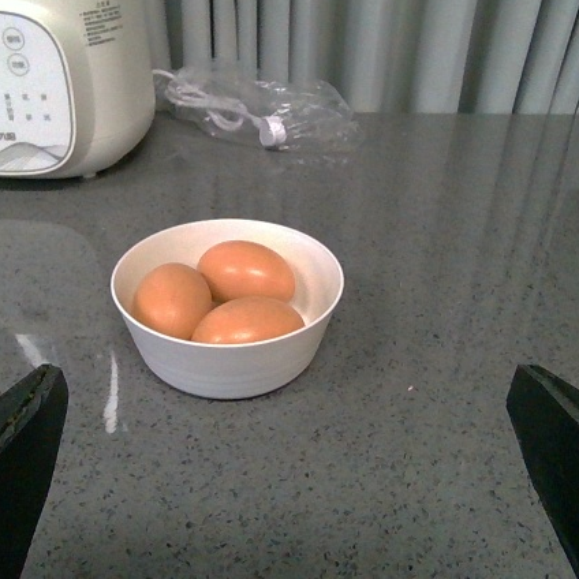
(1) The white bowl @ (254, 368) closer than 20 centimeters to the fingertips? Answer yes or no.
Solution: Yes
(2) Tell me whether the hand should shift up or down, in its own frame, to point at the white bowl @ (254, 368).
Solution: Down
